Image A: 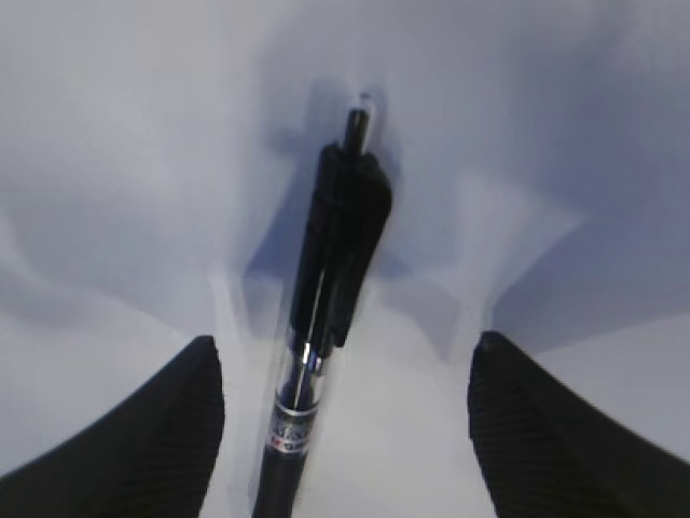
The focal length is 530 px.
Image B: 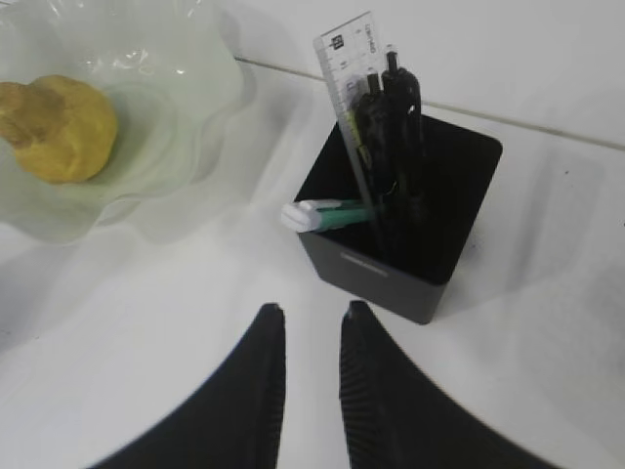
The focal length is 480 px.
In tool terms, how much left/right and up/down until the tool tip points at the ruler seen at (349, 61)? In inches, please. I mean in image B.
Right 0.7 inches and up 1.9 inches.
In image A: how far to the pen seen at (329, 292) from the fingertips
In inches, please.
0.6 inches.
